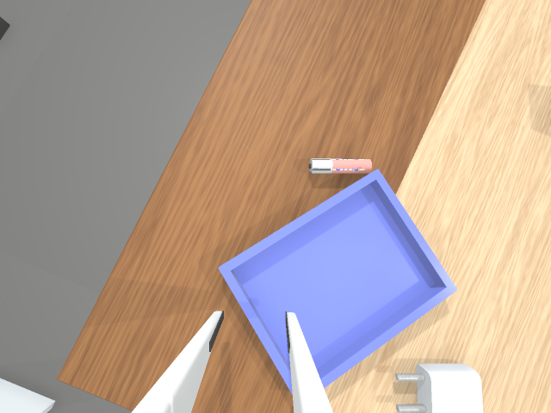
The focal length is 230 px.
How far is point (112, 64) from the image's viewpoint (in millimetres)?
1129

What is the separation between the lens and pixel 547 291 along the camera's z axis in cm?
17.4

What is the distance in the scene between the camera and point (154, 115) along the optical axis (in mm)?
1113

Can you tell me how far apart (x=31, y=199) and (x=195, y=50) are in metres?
1.042

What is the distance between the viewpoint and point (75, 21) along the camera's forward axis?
1.142 m

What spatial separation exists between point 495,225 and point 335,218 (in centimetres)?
12.8

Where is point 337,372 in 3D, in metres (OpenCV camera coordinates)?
(0.039, 0.105, 0.144)

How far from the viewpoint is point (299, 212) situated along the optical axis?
16.9 cm

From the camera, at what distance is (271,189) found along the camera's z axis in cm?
16.9

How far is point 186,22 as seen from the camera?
3.874ft

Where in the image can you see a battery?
[340,165]

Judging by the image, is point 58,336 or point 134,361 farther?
point 58,336

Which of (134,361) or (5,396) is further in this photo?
(5,396)

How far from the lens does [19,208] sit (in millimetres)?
1024

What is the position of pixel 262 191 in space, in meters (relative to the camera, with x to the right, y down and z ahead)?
(-0.010, -0.011, 0.169)

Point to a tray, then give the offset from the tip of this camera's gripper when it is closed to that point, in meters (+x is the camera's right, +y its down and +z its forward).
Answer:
(339, 279), offset (0.058, -0.015, 0.021)

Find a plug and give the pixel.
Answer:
(444, 389)

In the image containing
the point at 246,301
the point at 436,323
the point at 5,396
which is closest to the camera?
the point at 246,301

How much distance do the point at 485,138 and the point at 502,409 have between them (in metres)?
0.201

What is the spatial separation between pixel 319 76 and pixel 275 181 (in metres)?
0.093
